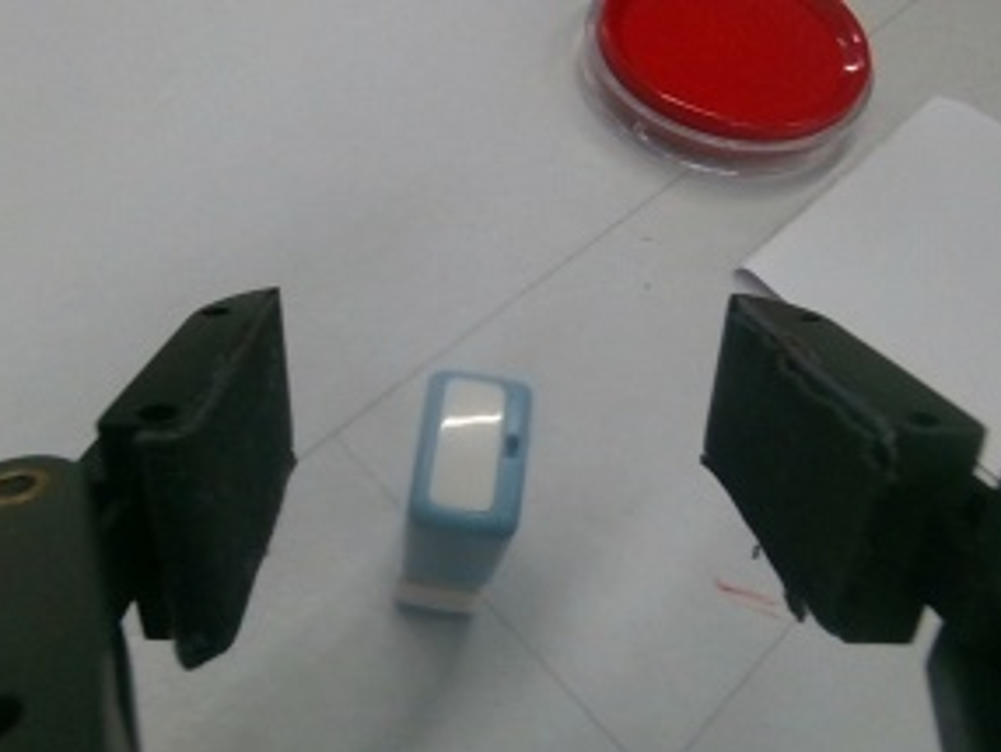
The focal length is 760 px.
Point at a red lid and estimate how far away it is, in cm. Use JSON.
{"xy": [747, 68], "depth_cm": 20.4}
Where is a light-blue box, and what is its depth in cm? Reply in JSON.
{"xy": [463, 512], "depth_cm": 9.5}
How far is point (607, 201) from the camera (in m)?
0.20
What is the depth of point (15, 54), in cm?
20.8
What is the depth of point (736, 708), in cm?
14.3
